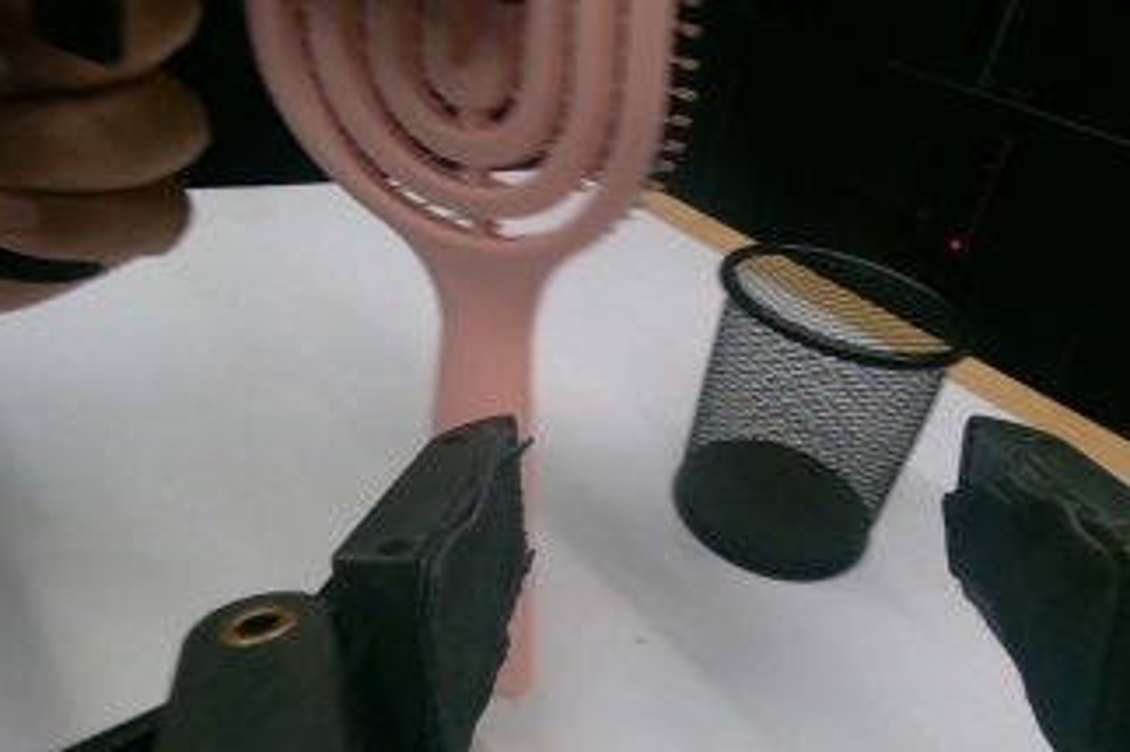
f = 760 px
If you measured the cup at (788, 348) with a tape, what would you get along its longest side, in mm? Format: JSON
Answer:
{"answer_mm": 124}
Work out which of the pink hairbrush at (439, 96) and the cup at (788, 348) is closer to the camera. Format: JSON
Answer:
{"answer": "pink hairbrush"}
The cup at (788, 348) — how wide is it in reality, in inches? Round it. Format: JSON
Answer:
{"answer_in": 3}
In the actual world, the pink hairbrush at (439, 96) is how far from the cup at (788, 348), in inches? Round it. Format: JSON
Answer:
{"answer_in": 5}
